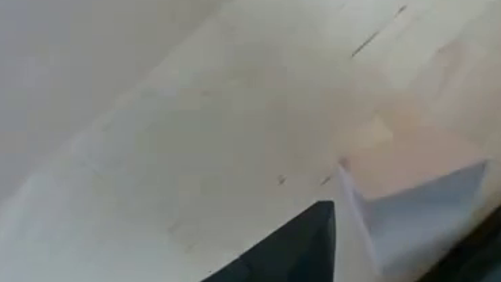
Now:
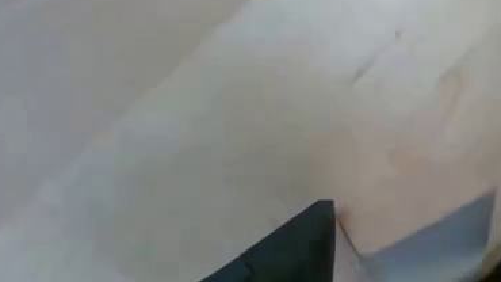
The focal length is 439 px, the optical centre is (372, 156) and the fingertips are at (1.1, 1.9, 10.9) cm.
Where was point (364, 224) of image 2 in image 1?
[363, 176]
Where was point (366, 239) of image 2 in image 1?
[364, 188]
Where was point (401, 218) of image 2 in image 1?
[396, 177]
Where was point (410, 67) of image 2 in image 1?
[413, 38]
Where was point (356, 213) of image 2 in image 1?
[355, 167]
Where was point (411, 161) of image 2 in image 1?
[408, 124]
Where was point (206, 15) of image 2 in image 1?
out of view
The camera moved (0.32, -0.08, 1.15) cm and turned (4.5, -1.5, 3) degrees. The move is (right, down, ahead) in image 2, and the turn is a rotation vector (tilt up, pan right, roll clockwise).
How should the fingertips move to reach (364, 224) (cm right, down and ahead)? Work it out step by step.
In image 1: (363, 176)
Lens distortion: small, but the shift is too small to rely on once the turn is undone
Estimated depth ≈ 11.2 cm
Right of the camera = (x - centre x) × depth / focal length = (364 - 372) × 11.2 / 439 = -0.2 cm
Down from the camera = (y - centre y) × depth / focal length = (224 - 156) × 11.2 / 439 = 1.7 cm
Offset = (right, down, depth) - fingertips = (-0.2, 1.7, 11.2) - (1.1, 1.9, 10.9) = (-1.3, -0.2, 0.3) cm
Would the fingertips close on that exact spot? yes
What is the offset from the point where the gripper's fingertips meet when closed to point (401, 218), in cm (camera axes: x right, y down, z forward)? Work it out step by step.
In image 1: (396, 177)
Lens distortion: small
With the camera's turn undone = (396, 177) rotated by (-4.5, 1.5, -3) degrees = (410, 210)
Shift in x = 410 - 401 = 9 px, too small to triangulate
Estimated depth ≈ 11.1 cm
Right of the camera = (x - centre x) × depth / focal length = (401 - 372) × 11.1 / 439 = 0.7 cm
Down from the camera = (y - centre y) × depth / focal length = (218 - 156) × 11.1 / 439 = 1.6 cm
Offset = (right, down, depth) - fingertips = (0.7, 1.6, 11.1) - (1.1, 1.9, 10.9) = (-0.4, -0.3, 0.2) cm
Would the fingertips close on that exact spot? yes
